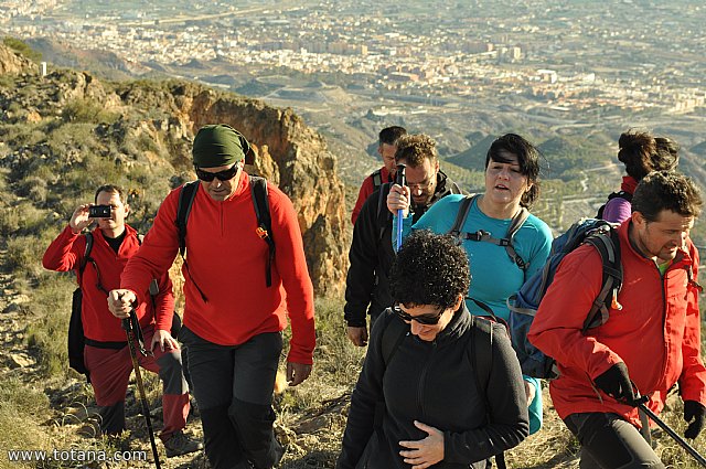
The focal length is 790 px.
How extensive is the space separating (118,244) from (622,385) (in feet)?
10.3

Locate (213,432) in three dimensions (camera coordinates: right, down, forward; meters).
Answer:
(-0.67, 0.95, 3.79)

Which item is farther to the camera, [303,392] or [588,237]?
[303,392]

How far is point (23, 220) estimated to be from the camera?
9500 millimetres

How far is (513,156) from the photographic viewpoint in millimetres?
3688

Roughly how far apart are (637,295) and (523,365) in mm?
564

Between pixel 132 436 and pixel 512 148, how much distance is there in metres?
3.07

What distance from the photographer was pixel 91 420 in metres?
5.27

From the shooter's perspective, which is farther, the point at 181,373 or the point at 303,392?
the point at 303,392

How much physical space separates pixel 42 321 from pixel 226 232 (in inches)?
158

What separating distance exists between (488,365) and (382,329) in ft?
1.26

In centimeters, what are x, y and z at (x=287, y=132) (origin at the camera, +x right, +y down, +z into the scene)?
(-131, -202, 1565)

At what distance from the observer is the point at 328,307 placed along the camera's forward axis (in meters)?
7.89

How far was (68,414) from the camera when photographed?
5234 mm

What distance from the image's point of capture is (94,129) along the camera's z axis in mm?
12844

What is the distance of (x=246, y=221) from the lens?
12.3 ft

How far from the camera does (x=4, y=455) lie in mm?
4270

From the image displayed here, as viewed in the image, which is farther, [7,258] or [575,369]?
[7,258]

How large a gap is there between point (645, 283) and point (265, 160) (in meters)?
11.7

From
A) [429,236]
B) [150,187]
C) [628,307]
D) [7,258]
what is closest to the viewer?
[429,236]

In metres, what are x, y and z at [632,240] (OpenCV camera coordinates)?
(1.10, 0.02, 3.09)

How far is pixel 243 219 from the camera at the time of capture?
3.74m

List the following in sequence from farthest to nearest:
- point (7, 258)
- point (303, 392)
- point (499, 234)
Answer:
point (7, 258) > point (303, 392) > point (499, 234)
